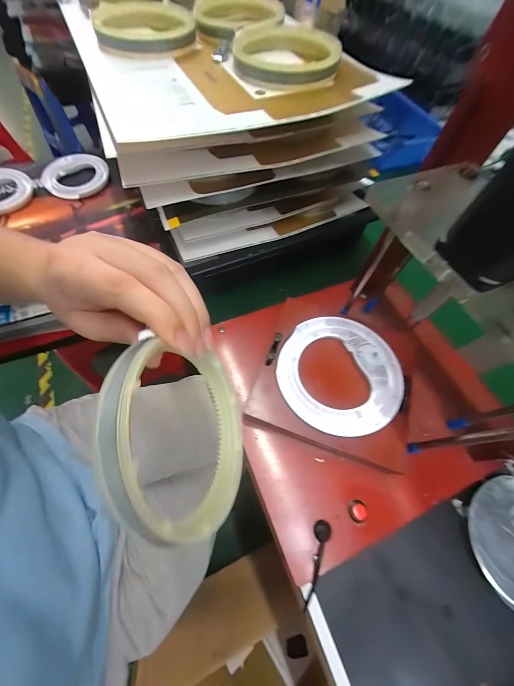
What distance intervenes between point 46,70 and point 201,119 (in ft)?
2.165

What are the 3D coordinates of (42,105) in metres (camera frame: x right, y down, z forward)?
(-1.103, -1.222, 1.320)

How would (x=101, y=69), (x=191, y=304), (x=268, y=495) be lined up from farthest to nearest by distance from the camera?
(x=101, y=69)
(x=268, y=495)
(x=191, y=304)

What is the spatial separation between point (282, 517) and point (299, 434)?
0.080 metres

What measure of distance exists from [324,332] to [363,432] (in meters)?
0.115

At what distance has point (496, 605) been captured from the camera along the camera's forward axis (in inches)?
10.05

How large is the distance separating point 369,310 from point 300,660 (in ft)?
2.816

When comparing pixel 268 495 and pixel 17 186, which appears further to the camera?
pixel 17 186

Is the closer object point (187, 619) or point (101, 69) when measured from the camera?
point (101, 69)

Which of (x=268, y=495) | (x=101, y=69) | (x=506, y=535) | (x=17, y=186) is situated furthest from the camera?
(x=17, y=186)

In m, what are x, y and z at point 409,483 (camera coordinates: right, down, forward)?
(0.157, 0.144, 0.263)

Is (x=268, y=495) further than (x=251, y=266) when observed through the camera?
No

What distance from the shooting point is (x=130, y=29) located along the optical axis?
13.31 inches

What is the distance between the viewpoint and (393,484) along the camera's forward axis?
0.260 metres

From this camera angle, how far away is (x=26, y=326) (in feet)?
1.676

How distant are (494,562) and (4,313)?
0.810 m

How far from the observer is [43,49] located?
56.0 cm

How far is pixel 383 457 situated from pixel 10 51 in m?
2.155

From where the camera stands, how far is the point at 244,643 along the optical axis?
21.17 inches

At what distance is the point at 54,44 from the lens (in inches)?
21.76

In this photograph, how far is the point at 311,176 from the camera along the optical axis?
1.074 feet

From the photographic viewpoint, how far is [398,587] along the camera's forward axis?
26.1cm

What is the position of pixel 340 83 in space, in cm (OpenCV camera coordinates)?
(9.4, -29.1, 28.8)
